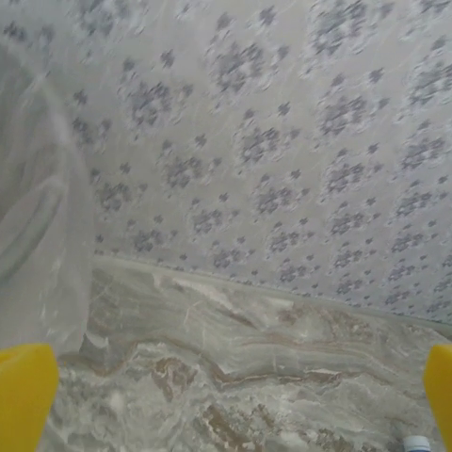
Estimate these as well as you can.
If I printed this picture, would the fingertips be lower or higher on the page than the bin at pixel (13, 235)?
Lower.

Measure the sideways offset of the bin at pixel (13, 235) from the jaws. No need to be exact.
Left: 9 cm.

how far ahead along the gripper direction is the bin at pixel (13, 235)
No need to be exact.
6 cm.

